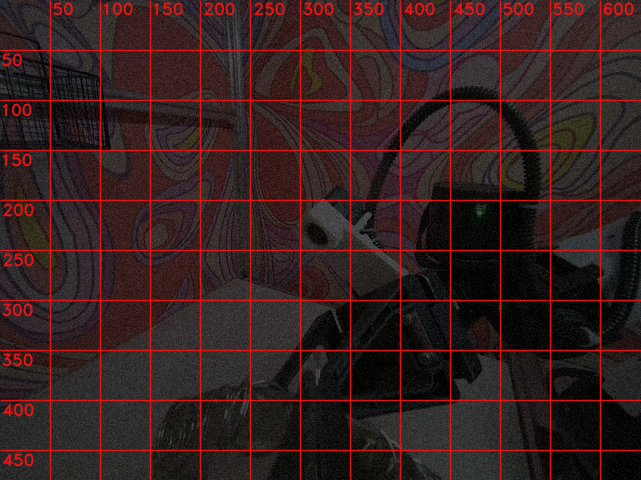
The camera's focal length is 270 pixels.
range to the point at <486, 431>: 0.404 metres
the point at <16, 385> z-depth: 0.448 metres
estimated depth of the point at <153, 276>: 0.633 metres
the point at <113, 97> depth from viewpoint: 0.483 metres
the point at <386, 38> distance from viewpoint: 0.544 metres
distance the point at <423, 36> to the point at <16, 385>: 0.930 metres
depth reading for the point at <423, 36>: 0.513 metres
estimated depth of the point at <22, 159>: 0.420 metres
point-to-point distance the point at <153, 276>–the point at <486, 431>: 0.706 metres
